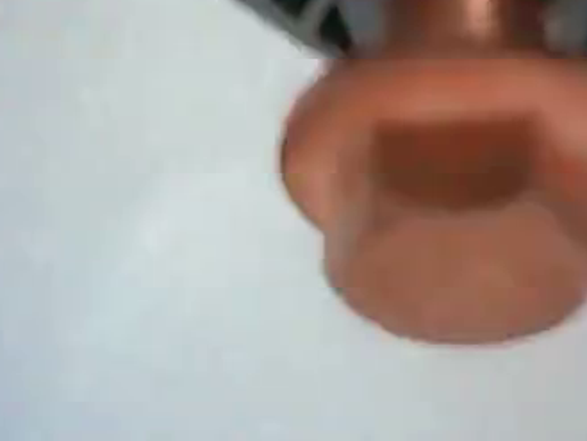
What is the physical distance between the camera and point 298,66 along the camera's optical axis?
14.8cm

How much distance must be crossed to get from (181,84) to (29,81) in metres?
0.028

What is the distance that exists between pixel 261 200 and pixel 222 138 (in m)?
0.014

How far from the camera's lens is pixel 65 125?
150mm

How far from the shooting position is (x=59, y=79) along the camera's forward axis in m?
0.149

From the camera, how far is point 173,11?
14.6 centimetres

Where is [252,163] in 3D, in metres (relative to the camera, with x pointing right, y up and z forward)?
(-0.008, 0.011, 0.151)

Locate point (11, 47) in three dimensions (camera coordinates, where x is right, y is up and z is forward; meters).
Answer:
(-0.052, 0.032, 0.147)

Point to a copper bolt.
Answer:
(464, 186)

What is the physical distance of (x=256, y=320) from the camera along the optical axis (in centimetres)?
15.8

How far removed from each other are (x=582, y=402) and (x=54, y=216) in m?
0.110

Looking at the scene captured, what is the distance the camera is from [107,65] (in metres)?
0.148

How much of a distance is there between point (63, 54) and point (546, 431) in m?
0.119

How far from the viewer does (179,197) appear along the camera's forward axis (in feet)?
0.502

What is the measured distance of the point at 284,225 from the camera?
0.154m
